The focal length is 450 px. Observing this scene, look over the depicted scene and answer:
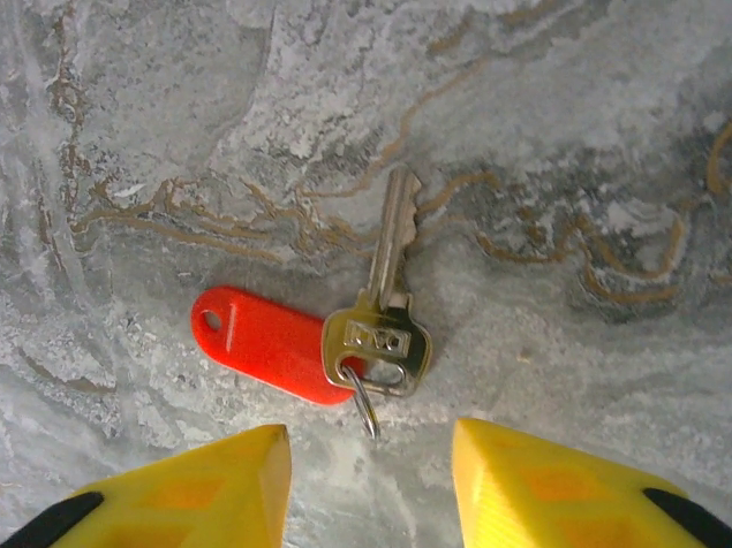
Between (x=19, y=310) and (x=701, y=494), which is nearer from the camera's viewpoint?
(x=701, y=494)

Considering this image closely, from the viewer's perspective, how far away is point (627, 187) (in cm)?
8.4

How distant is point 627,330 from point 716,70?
0.049 meters

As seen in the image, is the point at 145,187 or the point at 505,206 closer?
the point at 505,206

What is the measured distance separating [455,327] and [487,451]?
0.031m

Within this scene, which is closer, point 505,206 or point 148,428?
point 505,206

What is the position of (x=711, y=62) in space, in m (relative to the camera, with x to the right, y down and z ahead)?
(0.058, -0.036, 0.075)

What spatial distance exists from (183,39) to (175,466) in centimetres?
9.1

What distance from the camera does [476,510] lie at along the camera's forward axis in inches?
3.04

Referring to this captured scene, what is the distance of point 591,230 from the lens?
0.087 m

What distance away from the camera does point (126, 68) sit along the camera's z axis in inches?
4.29

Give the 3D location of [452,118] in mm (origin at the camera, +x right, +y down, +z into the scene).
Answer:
(17, -31, 90)

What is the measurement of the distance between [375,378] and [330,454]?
0.091 feet

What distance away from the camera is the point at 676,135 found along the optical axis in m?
0.079

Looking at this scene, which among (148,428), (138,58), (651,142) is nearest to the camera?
(651,142)

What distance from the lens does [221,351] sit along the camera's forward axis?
120mm

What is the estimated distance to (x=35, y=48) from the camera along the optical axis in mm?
115

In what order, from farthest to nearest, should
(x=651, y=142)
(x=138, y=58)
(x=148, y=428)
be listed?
1. (x=148, y=428)
2. (x=138, y=58)
3. (x=651, y=142)

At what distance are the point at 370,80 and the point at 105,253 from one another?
3.49 inches

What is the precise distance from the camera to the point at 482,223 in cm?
9.3

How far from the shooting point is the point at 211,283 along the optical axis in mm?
118

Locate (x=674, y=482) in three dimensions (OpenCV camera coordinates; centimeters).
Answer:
(6.6, 4.5, 9.5)
